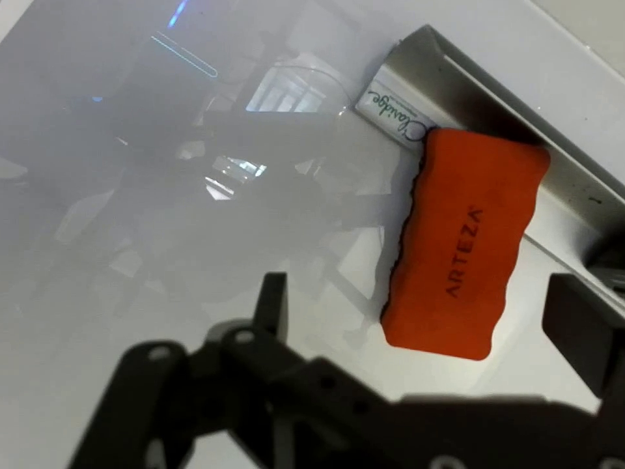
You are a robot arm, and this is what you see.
[INFO] depth of the point at x=362, y=275: 26.0 cm
[INFO] lens-to-point at x=39, y=73 distance: 22.6 cm
[INFO] the point at x=253, y=353 vs the point at x=72, y=120 closest: The point at x=253, y=353
[INFO] camera range to the point at x=112, y=238: 24.7 cm
[INFO] distance camera to the point at x=129, y=278: 25.3 cm
[INFO] point-to-point distance the point at x=253, y=353–the point at x=362, y=275: 15.6 cm
[INFO] the point at x=298, y=320 range from camera: 26.4 cm
